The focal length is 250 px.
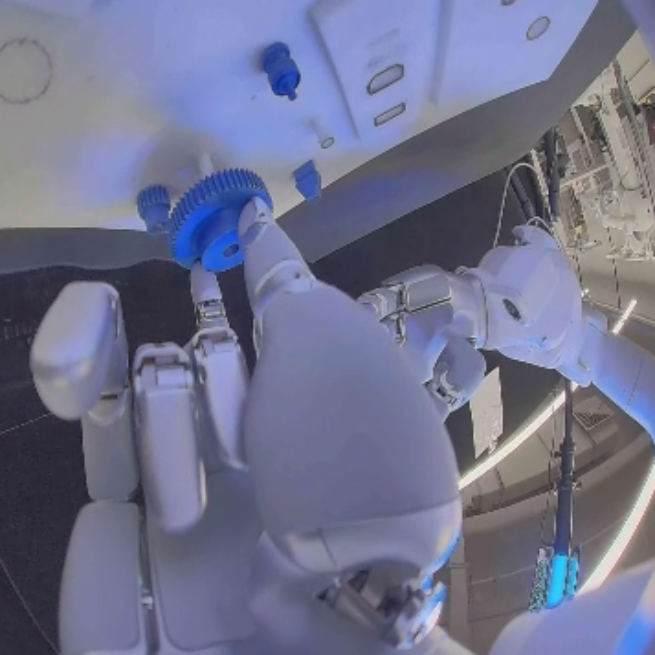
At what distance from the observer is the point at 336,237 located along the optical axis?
0.533 meters

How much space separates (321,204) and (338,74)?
0.199 meters

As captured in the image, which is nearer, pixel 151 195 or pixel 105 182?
pixel 105 182

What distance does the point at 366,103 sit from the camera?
131 millimetres

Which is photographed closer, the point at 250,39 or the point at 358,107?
the point at 250,39

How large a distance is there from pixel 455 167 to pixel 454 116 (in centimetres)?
20.5

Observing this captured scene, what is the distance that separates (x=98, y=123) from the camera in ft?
0.190

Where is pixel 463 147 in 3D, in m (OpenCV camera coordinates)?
(0.196, -0.191, 0.287)

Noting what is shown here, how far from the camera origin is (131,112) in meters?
0.065

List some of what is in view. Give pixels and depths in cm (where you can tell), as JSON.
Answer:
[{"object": "blue peg", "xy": [281, 66], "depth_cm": 8.0}, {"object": "small blue knob", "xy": [155, 206], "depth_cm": 11.5}, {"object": "blue toothed gear", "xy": [219, 215]}]

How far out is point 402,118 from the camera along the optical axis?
0.527 feet

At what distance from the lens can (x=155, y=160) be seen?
0.099 metres

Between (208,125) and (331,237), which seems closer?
(208,125)

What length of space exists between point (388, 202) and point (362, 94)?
0.324m

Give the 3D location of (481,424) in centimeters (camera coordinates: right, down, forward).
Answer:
(75.4, 36.8, 106.7)

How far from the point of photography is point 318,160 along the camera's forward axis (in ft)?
0.628

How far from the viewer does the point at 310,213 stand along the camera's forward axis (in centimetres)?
31.4

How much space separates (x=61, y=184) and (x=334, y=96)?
157 mm
